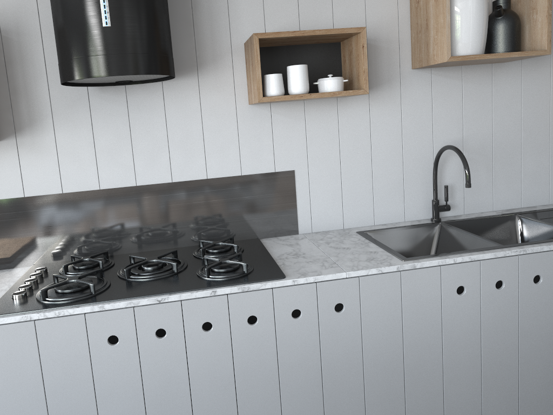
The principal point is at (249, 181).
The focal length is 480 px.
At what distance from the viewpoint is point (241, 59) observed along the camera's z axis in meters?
2.05

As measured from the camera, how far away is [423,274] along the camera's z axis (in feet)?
5.53

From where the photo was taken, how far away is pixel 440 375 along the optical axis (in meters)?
1.75

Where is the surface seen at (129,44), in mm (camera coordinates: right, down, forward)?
(-401, -460, 1592)

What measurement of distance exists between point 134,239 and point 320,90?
1.01 m

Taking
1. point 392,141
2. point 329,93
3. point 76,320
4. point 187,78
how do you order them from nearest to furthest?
1. point 76,320
2. point 329,93
3. point 187,78
4. point 392,141

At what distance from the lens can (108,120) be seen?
6.57 ft

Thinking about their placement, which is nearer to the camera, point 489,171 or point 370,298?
point 370,298

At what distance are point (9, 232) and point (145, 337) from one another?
2.78 ft

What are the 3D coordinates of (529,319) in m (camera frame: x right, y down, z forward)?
(1.04, 0.51, 1.77)

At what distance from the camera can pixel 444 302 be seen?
1.71m

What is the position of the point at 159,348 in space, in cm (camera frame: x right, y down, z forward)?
(-29, 55, 157)

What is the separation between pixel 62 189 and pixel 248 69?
3.05 feet

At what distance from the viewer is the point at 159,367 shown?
1.58 m

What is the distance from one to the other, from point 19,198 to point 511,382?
2.07 m

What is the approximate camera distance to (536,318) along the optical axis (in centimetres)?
178

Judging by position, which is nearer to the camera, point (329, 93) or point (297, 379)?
point (297, 379)

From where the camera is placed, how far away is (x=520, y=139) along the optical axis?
90.8 inches

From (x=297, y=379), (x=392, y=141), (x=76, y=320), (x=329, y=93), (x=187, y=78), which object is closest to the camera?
(x=76, y=320)

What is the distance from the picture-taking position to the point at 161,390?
159cm

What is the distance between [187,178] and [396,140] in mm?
978

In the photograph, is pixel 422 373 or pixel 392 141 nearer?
pixel 422 373

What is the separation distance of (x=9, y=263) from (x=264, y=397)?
119 cm
